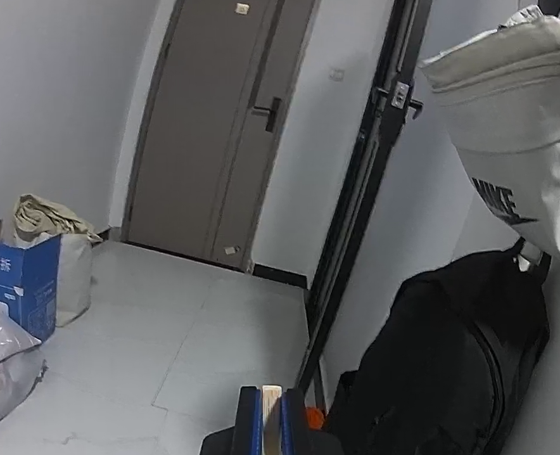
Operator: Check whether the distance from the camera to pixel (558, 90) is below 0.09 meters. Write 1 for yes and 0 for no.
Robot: 0
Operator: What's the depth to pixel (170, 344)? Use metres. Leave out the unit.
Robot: 1.40
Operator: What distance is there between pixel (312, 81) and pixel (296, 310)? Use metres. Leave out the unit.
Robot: 1.34
